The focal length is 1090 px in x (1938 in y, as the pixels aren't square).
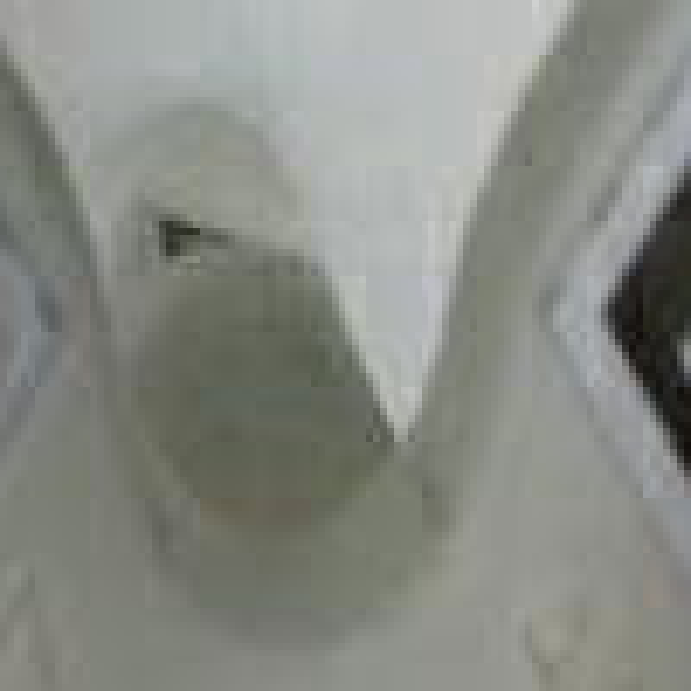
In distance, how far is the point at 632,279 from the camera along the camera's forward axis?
0.07m

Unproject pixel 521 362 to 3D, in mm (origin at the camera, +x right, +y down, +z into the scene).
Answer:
(10, 1, 67)

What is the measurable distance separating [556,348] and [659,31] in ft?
0.04

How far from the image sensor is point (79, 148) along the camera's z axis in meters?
0.17

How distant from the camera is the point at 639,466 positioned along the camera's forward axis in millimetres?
69

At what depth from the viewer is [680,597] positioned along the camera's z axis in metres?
0.07

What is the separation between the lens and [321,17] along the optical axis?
179 millimetres

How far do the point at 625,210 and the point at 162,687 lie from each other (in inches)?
1.28

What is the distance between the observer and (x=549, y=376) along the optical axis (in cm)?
6.7

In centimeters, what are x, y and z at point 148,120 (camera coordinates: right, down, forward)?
(-3.2, -2.1, 17.6)

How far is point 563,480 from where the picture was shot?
6.9cm

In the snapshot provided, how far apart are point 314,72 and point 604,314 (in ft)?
0.39

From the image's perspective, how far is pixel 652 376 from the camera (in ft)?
0.22

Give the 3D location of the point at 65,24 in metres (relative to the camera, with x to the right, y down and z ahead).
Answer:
(-0.044, -0.029, 0.170)

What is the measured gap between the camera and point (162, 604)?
0.07 meters
